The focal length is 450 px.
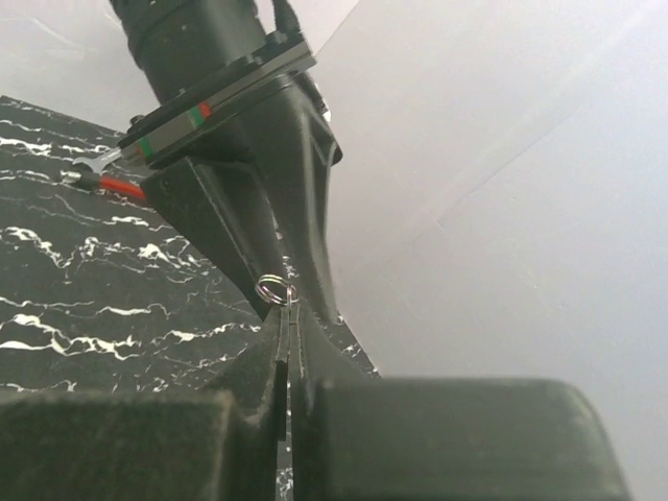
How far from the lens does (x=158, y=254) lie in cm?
55.5

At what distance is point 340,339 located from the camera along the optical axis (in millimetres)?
744

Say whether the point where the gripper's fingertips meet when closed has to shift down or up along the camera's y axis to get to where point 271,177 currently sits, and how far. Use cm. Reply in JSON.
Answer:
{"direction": "up", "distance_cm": 4.5}

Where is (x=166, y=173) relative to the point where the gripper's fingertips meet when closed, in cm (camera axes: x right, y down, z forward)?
(-4.5, -4.8, 0.8)

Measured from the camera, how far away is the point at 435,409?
3.4 cm

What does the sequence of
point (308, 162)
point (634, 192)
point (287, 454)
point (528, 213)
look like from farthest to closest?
point (528, 213) → point (634, 192) → point (308, 162) → point (287, 454)

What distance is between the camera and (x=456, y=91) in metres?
0.731

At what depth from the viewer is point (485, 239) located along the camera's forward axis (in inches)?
27.24

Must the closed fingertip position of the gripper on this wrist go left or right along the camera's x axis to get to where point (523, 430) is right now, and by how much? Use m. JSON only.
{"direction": "right", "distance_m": 0.028}

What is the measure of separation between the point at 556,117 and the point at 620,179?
0.118 meters

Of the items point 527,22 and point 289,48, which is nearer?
point 289,48

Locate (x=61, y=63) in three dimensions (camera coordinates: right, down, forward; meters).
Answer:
(-0.393, -0.270, 0.618)

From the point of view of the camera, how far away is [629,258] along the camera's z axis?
0.599 meters

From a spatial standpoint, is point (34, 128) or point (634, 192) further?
point (634, 192)

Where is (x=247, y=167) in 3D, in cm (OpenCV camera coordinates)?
(-3.4, -3.3, 17.7)

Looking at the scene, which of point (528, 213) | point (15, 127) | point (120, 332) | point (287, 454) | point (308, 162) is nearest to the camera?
point (287, 454)

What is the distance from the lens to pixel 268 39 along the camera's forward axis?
0.155 meters

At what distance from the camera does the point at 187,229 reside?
6.26 inches

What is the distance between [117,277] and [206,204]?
38.0 cm

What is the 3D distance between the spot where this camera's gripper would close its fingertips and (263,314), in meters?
0.016

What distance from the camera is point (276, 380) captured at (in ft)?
0.272

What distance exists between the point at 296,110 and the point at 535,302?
0.590m

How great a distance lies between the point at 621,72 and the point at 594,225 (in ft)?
0.662

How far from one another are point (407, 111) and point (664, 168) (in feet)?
1.190

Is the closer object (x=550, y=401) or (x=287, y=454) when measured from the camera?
(x=550, y=401)

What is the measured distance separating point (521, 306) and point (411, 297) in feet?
0.532

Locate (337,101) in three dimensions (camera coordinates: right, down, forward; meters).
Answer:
(0.005, -0.276, 0.847)
